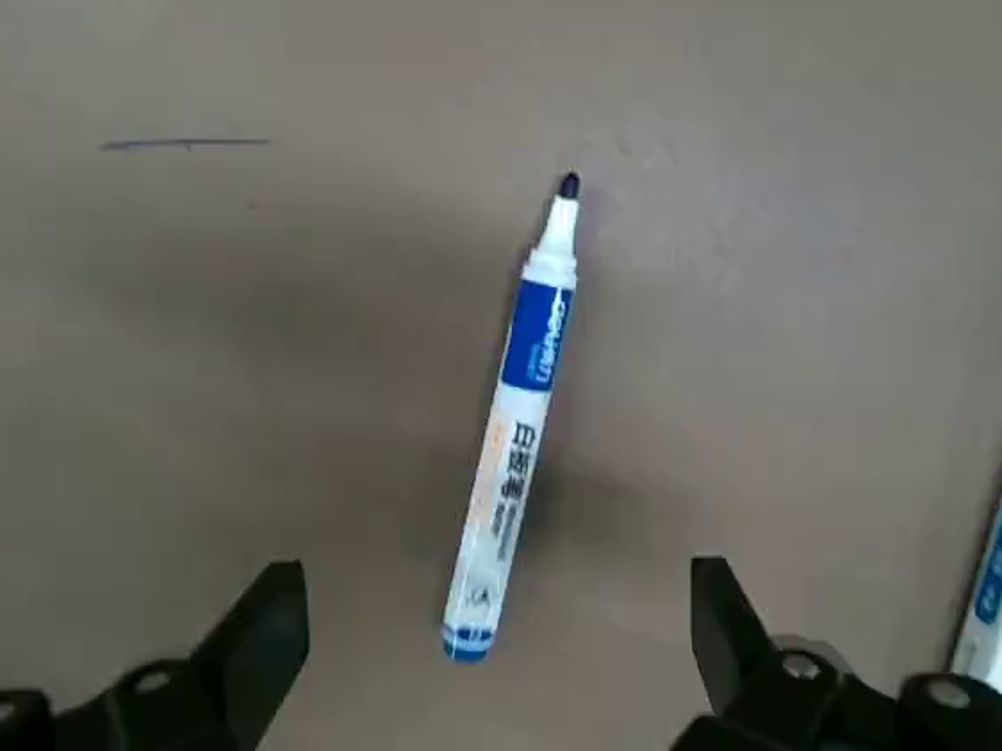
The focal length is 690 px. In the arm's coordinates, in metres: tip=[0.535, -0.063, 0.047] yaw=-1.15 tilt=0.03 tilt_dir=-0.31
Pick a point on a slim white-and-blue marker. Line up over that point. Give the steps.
Slim white-and-blue marker: at (510, 430)
Spot straight below the gripper: (509, 516)
Offset right in the picture ≈ 0.000 m
Offset up in the picture ≈ 0.023 m
Picture right, in the arm's axes = (cos(yaw), sin(yaw)) = (cos(-1.15), sin(-1.15)) = (0.408, -0.913)
Picture up, in the arm's axes = (-sin(yaw), cos(yaw)) = (0.913, 0.408)
Move = offset right × picture right + offset up × picture up = 0.000 × (0.408, -0.913) + 0.023 × (0.913, 0.408) = (0.021, 0.009) m
Goal = tip + move = (0.535, -0.063) + (0.021, 0.009) = (0.556, -0.054) m
Length of the move = √(0.021² + 0.009²) = 0.023 m
Lined up before the move (within 0.02 m)? 0.023 ≥ 0.02, so no
